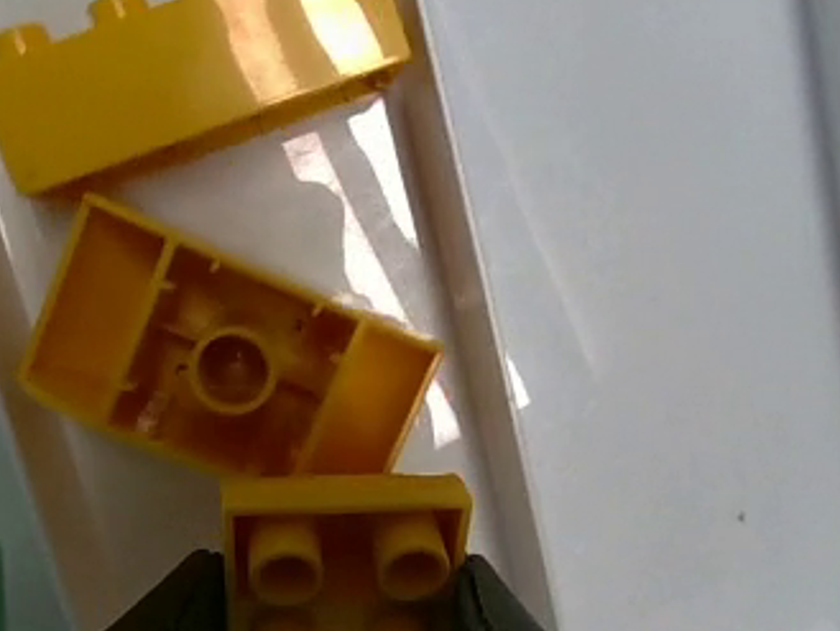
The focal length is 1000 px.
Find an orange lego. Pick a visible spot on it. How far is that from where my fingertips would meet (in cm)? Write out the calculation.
Where the fingertips would meet: pixel (341, 579), depth ~ 14.9 cm
Orange lego: pixel (192, 356), depth ~ 14.8 cm
Forward = object depth - fingertip depth = 14.8 - 14.9 = -0.1 cm
Right of the fingertips ~ -2.2 cm
Down from the fingertips ~ -3.3 cm
Straight-line distance = sqrt(forward**2 + right**2 + down**2) = sqrt((-0.1)**2 + (-2.2)**2 + (-3.3)**2) = 4.0 cm
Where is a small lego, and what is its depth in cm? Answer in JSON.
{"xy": [340, 565], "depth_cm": 13.2}
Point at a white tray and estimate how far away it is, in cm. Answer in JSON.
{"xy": [685, 279], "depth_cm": 19.6}
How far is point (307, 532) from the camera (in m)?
0.127
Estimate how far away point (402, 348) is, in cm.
15.6
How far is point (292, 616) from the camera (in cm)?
13.2
